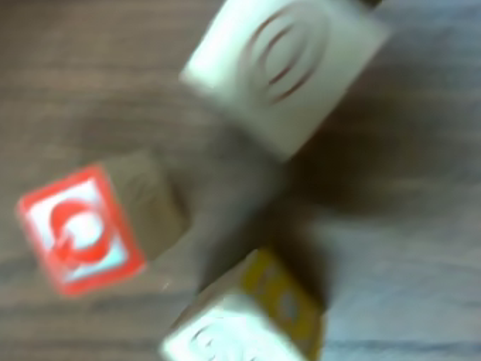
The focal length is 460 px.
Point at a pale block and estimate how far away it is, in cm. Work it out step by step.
Location: (294, 36)
Opposite edges: (225, 4), (341, 96)
Apparent size = sqrt((341 - 225)^2 + (96 - 4)^2) = 148 px
Physical size ≈ 3.0 cm
Depth = focal length * physical size / apparent size = 460 * 3.0 / 148 = 9.3 cm
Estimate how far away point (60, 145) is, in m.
0.15
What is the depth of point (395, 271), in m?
0.13
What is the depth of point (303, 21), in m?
0.09
